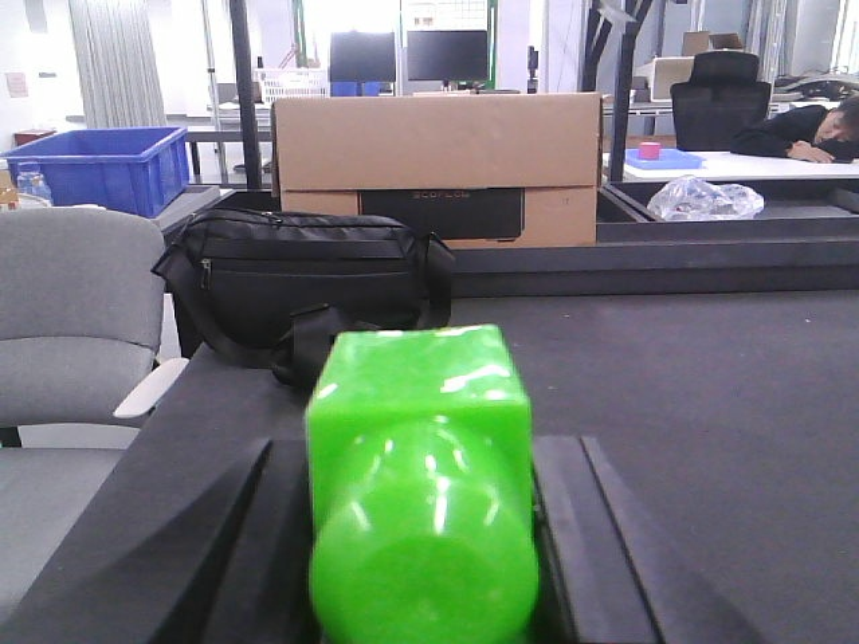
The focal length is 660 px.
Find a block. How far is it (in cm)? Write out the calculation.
Pixel: (418, 404)
Edges: (311, 488), (533, 483)
Apparent size = √((533 - 311)² + (488 - 483)²) = 222 px
Physical size ≈ 2.9 cm
Depth = focal length · physical size / apparent size = 660 · 2.9 / 222 = 8.6 cm
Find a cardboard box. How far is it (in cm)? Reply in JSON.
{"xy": [436, 161], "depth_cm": 91.2}
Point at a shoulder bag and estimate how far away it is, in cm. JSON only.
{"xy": [302, 287], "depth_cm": 78.7}
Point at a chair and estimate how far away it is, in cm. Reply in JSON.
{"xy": [74, 315], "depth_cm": 117.6}
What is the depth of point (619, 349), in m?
0.787
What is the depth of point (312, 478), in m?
0.089
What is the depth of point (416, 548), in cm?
7.7
